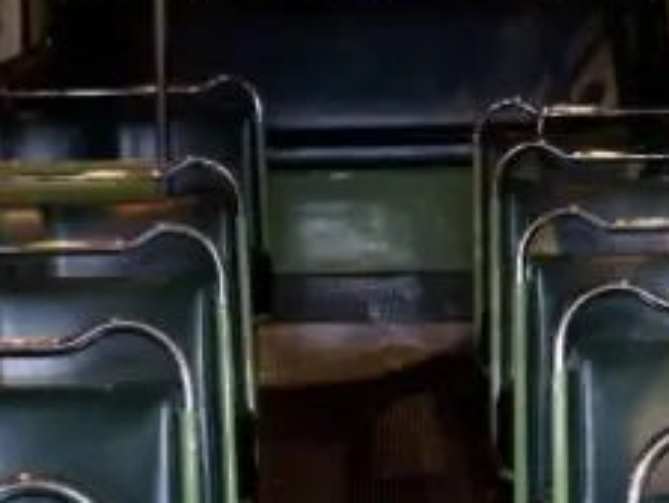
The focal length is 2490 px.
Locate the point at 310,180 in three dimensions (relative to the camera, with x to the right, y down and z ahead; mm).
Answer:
(-80, -241, 8437)

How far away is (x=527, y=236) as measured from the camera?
464 cm

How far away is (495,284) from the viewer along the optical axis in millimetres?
5650

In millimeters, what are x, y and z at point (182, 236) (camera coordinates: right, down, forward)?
(-299, -30, 4973)

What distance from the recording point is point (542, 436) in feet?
13.9

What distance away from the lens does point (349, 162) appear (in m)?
8.40

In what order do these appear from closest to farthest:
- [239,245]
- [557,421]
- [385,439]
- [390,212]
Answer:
[557,421] → [239,245] → [385,439] → [390,212]

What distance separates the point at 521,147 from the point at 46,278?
1.59 meters

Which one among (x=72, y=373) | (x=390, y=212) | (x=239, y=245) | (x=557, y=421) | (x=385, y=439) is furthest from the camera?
(x=390, y=212)

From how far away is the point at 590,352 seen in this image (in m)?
3.61

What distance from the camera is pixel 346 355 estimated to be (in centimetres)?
797

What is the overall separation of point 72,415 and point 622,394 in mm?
803

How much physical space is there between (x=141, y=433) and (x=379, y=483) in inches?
121

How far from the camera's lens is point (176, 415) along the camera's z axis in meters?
3.36

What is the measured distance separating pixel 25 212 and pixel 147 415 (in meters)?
2.12

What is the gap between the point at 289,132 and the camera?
8.93m

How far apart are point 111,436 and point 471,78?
574 cm

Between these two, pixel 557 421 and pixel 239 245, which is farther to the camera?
pixel 239 245

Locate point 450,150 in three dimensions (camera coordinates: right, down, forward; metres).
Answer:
(0.39, -0.34, 8.45)

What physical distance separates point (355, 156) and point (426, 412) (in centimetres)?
152

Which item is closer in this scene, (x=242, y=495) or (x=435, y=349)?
(x=242, y=495)

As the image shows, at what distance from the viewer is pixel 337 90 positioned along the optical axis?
29.6ft

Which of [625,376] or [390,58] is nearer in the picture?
[625,376]
